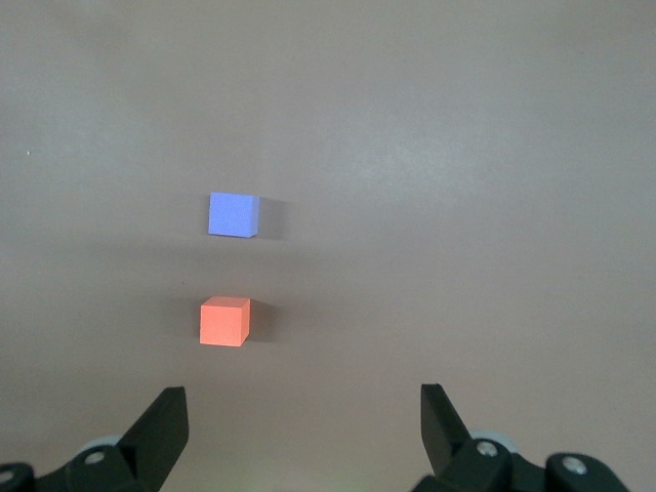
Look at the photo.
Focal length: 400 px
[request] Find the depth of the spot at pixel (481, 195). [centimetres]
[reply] 61.6 centimetres, roughly.
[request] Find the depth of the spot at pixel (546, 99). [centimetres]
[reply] 59.4 centimetres, roughly.
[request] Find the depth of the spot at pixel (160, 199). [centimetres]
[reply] 63.1 centimetres, roughly.
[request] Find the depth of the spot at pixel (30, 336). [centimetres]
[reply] 66.8 centimetres, roughly.
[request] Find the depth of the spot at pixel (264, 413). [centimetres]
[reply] 67.7 centimetres, roughly.
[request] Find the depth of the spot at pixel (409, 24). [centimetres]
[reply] 58.5 centimetres, roughly.
